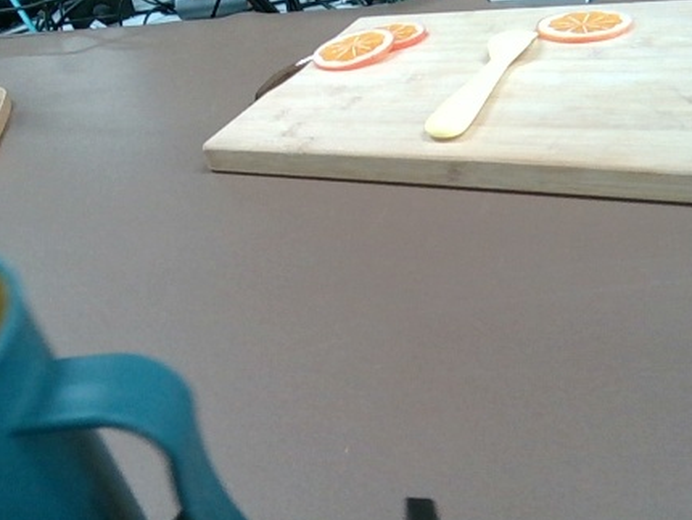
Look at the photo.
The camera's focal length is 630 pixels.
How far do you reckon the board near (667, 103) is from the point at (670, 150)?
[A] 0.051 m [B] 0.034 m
A
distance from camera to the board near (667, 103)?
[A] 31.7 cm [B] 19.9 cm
A
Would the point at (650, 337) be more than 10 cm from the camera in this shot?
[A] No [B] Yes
B
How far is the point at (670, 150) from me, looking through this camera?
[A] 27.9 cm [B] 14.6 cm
A
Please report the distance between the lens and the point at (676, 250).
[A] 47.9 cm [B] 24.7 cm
B
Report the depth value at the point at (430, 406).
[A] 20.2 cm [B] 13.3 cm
A
